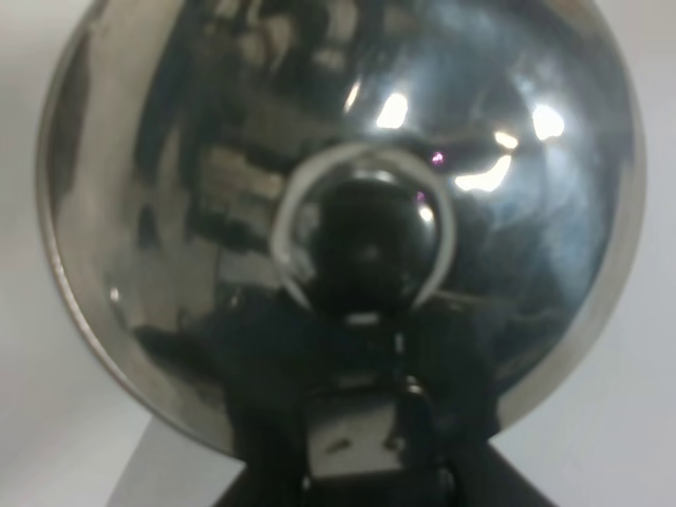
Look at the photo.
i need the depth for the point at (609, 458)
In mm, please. The depth is 268 millimetres.
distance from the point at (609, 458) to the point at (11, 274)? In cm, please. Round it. Looks like 24 centimetres.
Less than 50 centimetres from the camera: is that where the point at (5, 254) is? yes
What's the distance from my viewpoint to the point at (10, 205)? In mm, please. The camera is 204 millimetres from the point at (10, 205).
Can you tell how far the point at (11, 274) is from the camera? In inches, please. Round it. It's 9 inches away.
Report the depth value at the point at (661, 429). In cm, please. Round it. Approximately 27 centimetres.
